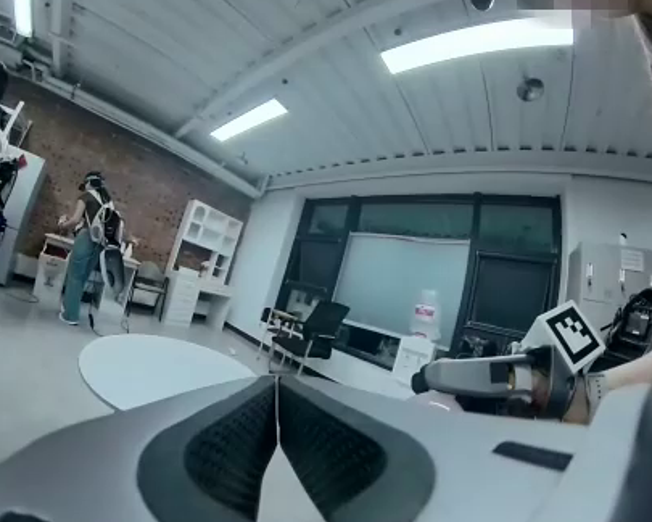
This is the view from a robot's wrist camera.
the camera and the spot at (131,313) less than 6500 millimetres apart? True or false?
True
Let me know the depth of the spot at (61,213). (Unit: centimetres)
About 204.5 centimetres
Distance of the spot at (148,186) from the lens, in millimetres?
About 3052 millimetres
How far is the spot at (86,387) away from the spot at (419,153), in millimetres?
About 4000 millimetres
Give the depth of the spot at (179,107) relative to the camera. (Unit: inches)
About 103.7 inches
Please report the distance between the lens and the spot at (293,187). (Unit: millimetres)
About 4153 millimetres
